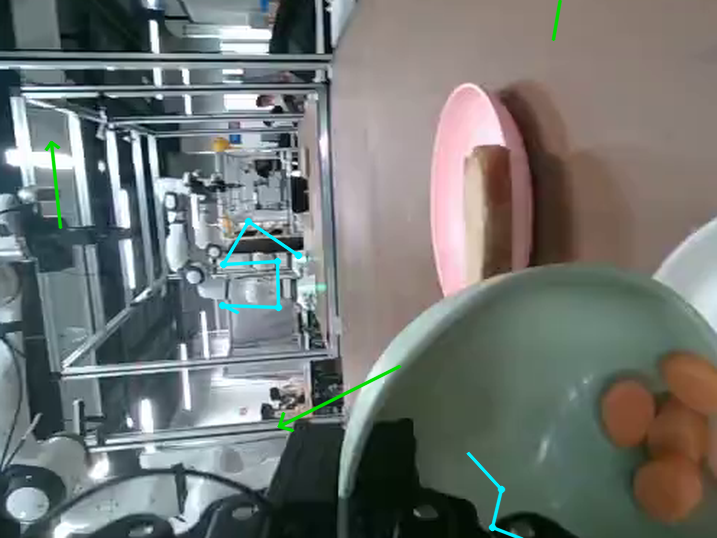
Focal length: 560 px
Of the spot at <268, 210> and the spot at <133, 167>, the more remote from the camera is the spot at <268, 210>.
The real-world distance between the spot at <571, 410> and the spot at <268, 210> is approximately 6.04 meters.
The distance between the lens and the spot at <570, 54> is 0.32 meters.
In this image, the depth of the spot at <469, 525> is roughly 0.10 meters.
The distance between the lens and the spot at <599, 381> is 0.17 meters.
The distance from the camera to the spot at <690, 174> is 0.23 meters.
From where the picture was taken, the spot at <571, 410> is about 0.17 meters away.
